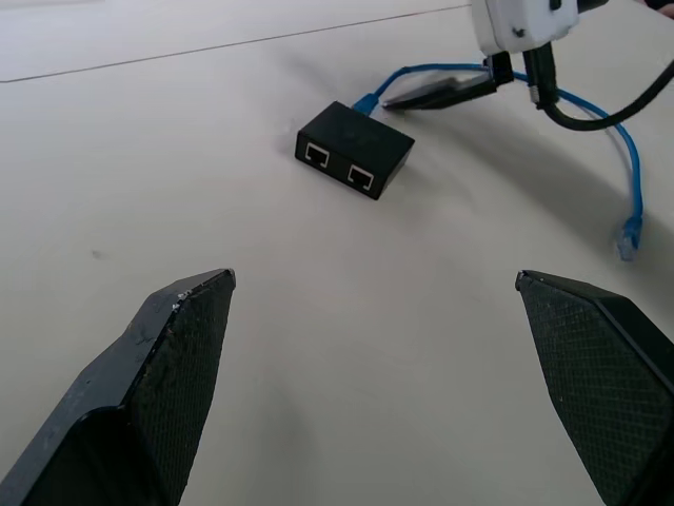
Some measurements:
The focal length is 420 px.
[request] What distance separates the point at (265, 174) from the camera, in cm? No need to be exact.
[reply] 21 cm, roughly.
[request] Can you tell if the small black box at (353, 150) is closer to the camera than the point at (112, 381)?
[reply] nope
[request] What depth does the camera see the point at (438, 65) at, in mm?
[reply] I'd say 315 mm.
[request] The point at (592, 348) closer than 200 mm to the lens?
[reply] yep
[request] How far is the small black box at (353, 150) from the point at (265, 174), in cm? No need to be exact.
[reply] Looks like 5 cm.
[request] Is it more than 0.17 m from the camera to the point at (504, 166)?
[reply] yep
